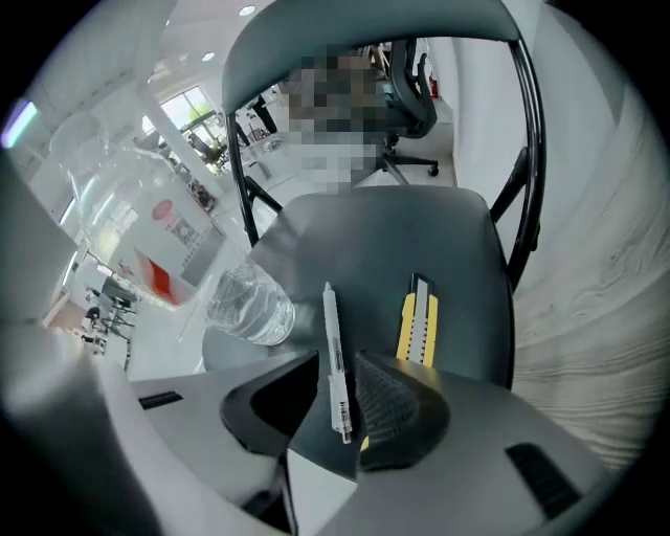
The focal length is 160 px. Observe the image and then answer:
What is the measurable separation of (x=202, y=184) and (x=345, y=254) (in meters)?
3.176

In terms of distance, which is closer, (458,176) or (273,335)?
(273,335)

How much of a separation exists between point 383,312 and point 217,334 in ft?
0.754

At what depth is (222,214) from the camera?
1732mm

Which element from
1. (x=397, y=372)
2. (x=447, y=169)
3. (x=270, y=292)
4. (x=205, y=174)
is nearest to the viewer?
(x=397, y=372)

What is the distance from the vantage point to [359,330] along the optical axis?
14.2 centimetres

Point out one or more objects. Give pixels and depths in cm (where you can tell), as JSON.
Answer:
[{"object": "office chair", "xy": [411, 105]}, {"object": "clear pen", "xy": [335, 367]}, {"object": "yellow utility knife", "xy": [420, 318], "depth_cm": 12.6}, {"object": "clear water bottle", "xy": [246, 305]}, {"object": "black folding chair", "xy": [387, 235], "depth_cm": 18.9}]

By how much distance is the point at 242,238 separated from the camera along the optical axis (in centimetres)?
118.7

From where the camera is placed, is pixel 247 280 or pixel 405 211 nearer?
pixel 247 280

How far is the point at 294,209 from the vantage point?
0.296 m

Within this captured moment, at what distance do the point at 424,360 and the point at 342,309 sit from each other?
3.47 inches

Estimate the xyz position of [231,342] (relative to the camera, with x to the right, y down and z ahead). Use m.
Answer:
(-0.136, 0.093, 0.174)

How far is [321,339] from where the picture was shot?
0.148m

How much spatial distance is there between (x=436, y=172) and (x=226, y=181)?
9.695ft

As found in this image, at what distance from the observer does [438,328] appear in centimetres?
12.0

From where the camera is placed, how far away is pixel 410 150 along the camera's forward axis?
88.5 cm

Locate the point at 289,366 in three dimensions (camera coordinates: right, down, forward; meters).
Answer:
(-0.025, 0.051, 0.076)

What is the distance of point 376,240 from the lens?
0.625 ft
